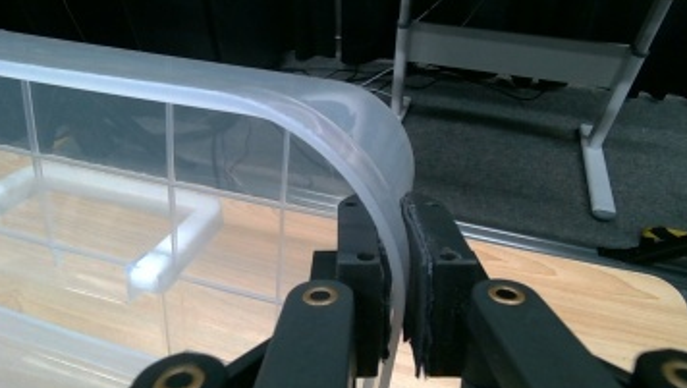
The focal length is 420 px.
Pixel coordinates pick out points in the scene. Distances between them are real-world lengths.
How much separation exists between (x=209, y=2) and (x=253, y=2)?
1.057 feet

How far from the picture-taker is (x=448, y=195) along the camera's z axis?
1.394 meters

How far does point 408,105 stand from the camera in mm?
1739

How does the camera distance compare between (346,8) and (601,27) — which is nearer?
(601,27)

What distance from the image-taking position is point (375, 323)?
2.98 inches

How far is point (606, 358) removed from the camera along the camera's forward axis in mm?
320

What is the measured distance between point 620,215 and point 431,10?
101.3 cm

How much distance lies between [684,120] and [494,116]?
2.570ft

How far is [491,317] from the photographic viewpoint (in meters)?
0.063

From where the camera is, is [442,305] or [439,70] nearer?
[442,305]

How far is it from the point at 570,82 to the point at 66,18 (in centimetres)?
162.0

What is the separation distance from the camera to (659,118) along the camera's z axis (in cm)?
169.9

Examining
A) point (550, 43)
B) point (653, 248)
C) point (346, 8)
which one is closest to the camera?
point (653, 248)

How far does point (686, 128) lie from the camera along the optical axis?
1646mm

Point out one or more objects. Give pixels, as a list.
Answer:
- raised lid (236, 89)

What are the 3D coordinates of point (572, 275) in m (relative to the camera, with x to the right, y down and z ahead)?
(0.210, 0.075, 0.378)

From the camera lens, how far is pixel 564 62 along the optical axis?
1.411m

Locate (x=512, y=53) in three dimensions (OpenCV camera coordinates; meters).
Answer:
(0.588, -0.490, 1.442)
